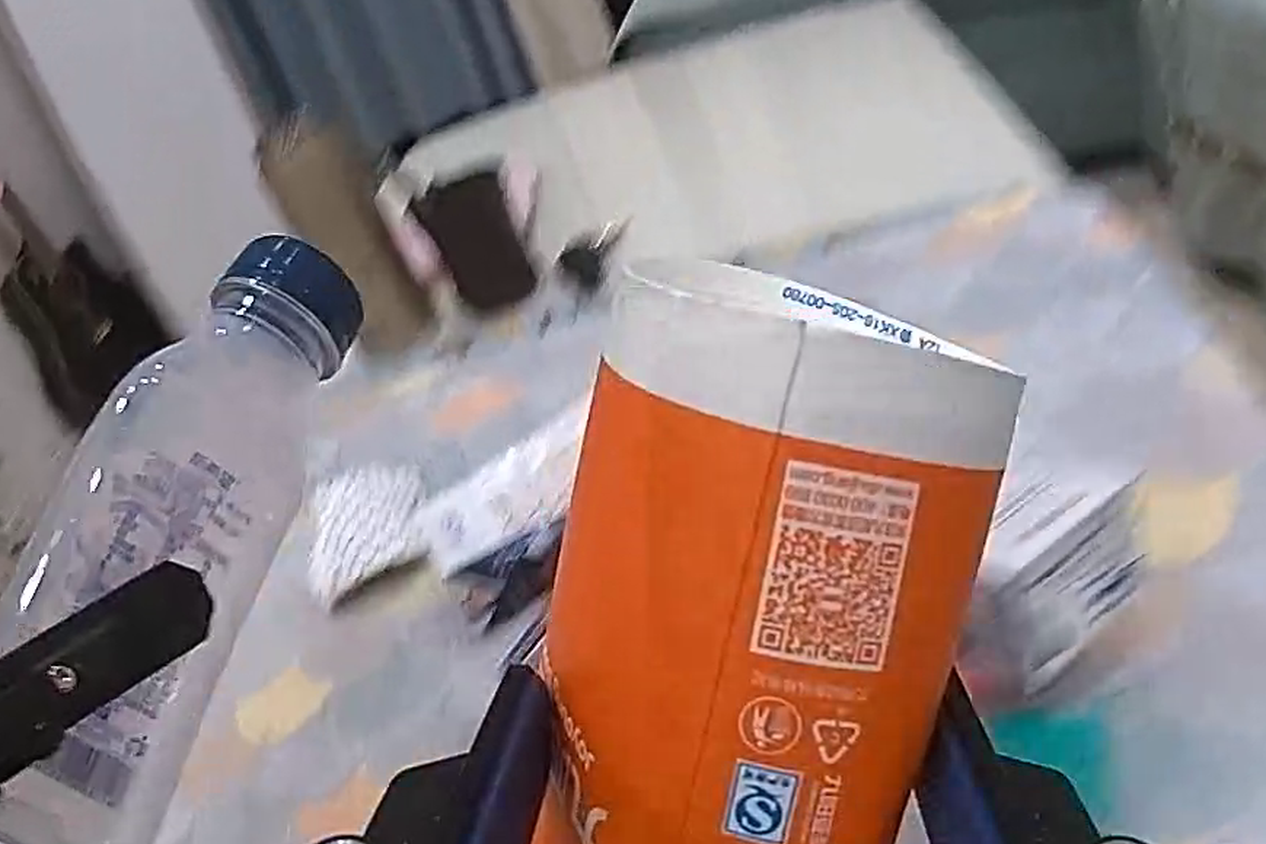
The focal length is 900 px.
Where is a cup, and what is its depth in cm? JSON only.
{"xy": [755, 696], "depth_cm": 9.6}
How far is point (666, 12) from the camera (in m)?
1.175
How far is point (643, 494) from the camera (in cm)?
10.2
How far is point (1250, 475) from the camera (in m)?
0.305
